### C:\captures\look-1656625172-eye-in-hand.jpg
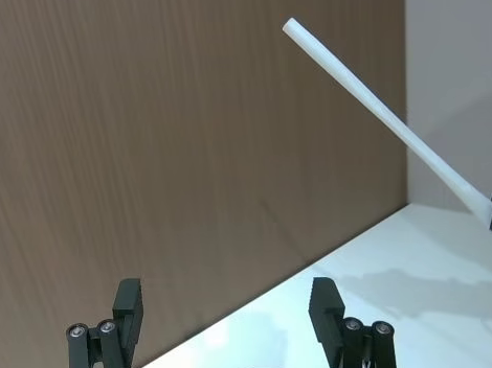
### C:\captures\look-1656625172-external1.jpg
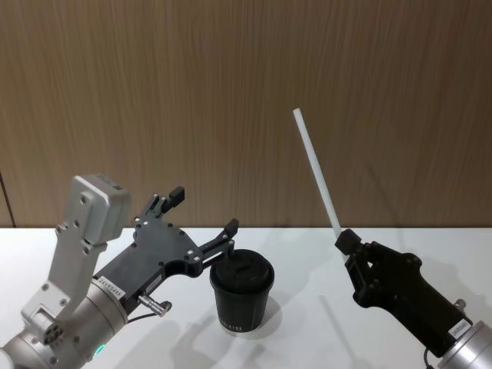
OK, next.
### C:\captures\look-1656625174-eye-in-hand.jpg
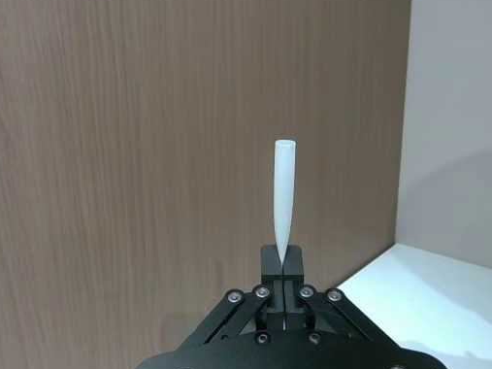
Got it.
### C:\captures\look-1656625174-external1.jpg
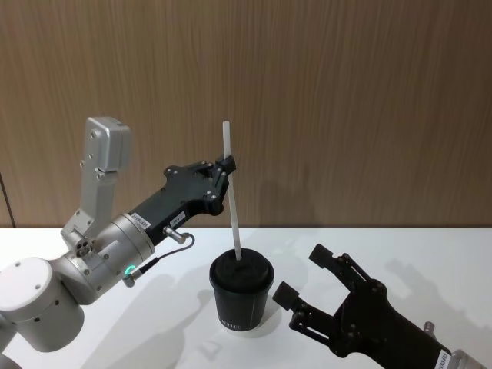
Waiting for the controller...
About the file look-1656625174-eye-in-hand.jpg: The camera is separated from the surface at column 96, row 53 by 0.293 meters.
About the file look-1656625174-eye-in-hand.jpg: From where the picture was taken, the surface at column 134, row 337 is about 0.369 meters away.
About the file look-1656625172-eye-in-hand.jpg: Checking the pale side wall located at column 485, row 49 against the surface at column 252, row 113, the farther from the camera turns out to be the pale side wall located at column 485, row 49.
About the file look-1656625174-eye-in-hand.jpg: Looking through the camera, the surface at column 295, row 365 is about 0.127 meters away.
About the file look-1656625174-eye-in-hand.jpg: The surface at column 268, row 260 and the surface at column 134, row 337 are 0.259 meters apart.
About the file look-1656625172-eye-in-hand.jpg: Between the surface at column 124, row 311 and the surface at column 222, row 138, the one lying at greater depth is the surface at column 222, row 138.
